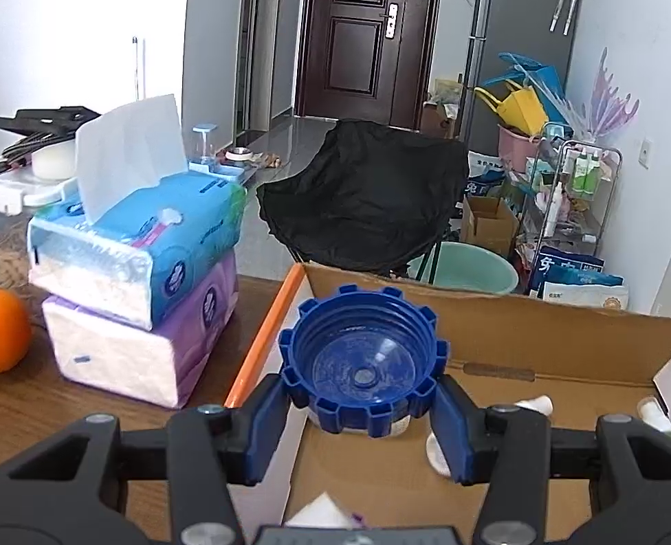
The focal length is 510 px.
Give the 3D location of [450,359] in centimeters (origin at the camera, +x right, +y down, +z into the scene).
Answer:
(8.8, 6.8, 38.7)

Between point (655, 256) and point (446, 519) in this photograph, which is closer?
point (446, 519)

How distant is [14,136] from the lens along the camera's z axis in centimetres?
270.8

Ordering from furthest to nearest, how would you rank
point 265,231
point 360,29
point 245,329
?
point 360,29
point 265,231
point 245,329

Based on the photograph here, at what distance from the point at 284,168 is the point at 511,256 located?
163.1 centimetres

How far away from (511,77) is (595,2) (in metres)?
0.615

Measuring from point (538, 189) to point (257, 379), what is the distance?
1.974 meters

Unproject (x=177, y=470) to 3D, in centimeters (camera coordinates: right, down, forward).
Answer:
(-2.6, 3.3, 7.8)

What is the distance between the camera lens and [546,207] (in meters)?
1.811

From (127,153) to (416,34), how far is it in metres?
4.360

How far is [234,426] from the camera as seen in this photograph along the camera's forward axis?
107 millimetres

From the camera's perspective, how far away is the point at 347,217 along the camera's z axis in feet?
5.153

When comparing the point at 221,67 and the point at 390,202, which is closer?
the point at 390,202

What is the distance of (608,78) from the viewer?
1879 mm

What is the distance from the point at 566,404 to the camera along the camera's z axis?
354 mm

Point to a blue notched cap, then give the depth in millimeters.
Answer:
[361,366], 161 millimeters

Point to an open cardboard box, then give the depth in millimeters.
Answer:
(501, 328), 367 millimeters

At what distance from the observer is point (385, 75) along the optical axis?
4.315 metres

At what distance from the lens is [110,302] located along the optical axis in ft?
0.953
